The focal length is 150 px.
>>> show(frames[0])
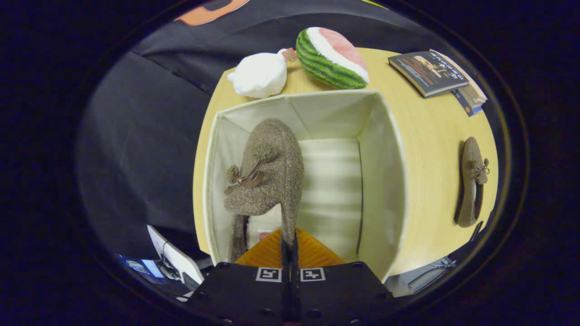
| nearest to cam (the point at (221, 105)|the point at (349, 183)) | The point at (349, 183). |
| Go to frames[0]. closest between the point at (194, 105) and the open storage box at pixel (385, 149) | The open storage box at pixel (385, 149). |
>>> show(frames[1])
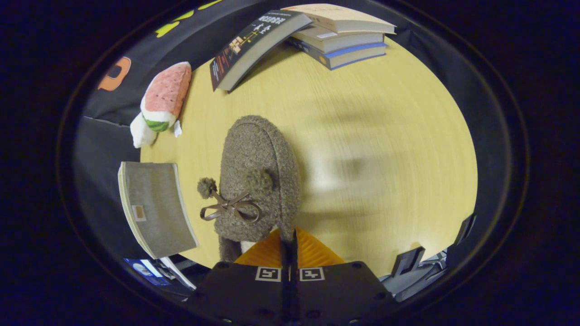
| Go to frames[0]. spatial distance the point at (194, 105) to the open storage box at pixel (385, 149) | 918 mm. |
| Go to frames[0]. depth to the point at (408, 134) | 235 mm. |
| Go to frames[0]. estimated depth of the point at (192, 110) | 626 mm. |
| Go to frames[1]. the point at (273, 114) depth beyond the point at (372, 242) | 63 mm. |
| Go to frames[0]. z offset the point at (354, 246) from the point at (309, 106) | 70 mm. |
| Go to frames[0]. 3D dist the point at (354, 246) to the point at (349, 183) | 143 mm. |
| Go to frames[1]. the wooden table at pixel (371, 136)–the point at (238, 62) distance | 282 mm. |
